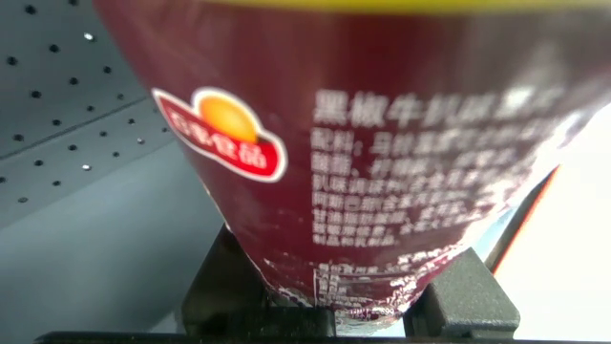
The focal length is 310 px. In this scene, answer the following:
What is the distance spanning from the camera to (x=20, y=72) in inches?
8.01

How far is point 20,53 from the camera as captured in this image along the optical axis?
0.651 feet
